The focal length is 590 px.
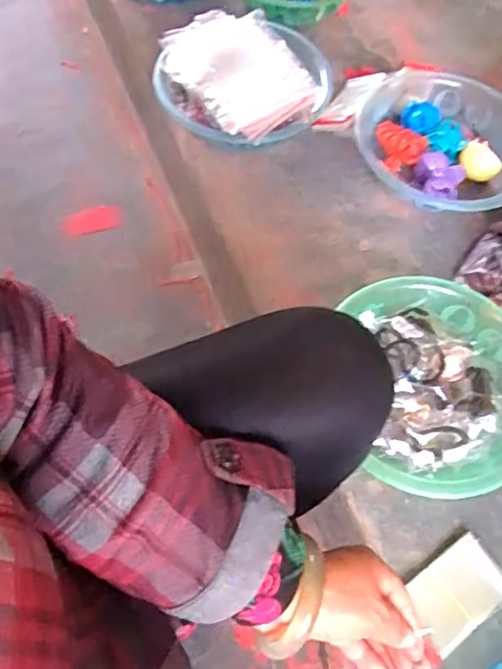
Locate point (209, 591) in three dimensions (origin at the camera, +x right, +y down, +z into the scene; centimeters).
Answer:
(-2.3, 14.6, 34.0)

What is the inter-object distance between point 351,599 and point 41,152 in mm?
950

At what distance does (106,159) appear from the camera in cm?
104.4

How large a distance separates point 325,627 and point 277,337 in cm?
19.2

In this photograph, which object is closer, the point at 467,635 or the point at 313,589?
the point at 313,589

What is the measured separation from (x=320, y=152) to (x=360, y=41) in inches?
10.83

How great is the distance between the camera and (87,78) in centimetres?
119.7

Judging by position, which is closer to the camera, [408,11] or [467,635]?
[467,635]

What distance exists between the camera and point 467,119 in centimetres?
81.4

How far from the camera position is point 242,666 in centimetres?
70.6

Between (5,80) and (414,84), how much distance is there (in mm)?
733

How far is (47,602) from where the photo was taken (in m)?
0.230

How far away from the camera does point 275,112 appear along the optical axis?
0.734 metres

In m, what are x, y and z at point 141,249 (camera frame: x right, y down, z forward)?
(-0.177, -0.138, 0.955)

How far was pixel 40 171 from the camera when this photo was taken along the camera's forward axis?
1.060 m

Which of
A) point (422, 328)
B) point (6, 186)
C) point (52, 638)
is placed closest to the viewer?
point (52, 638)

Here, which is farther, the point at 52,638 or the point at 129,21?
the point at 129,21

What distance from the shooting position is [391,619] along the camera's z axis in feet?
1.257

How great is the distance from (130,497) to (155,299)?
25.09 inches

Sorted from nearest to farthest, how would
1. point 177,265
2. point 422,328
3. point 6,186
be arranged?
1. point 422,328
2. point 177,265
3. point 6,186

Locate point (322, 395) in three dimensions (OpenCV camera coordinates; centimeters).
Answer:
(5.1, 4.3, 41.8)

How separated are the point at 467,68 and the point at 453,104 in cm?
22.5

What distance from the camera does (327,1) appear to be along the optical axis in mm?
867
